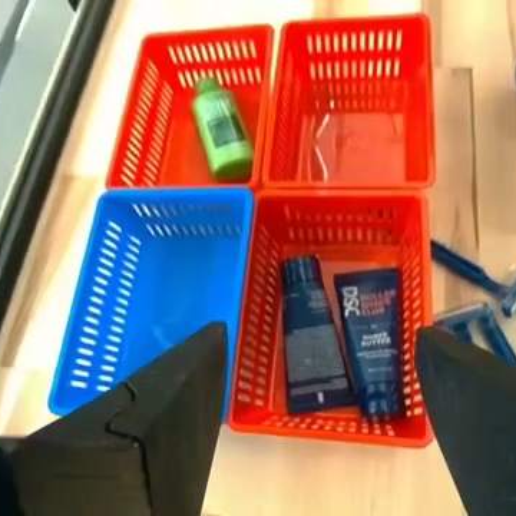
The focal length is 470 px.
Based on the photo, is the dark blue tube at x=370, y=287 too wide to grip with fingers that open to 1 cm?
Yes.
Horizontal direction for moving the dark blue tube to the green bottle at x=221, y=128? (left/right)
left
With respect to the picture, does the dark blue tube head down or up to reach the green bottle?
up
